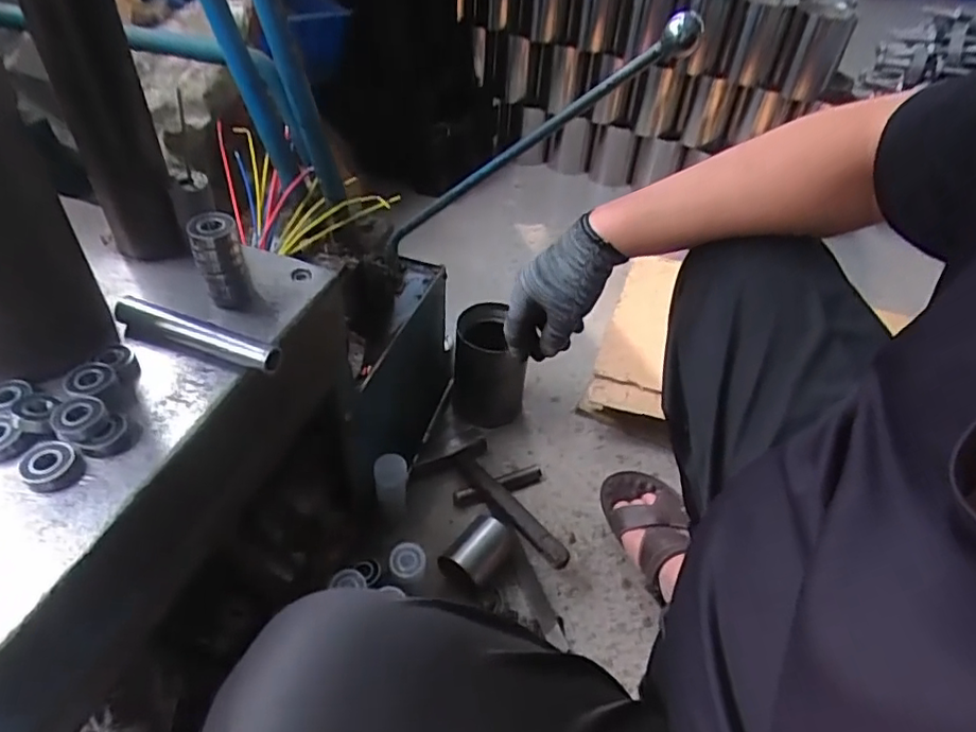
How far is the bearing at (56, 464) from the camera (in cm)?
43.4
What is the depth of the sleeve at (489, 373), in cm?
104.0
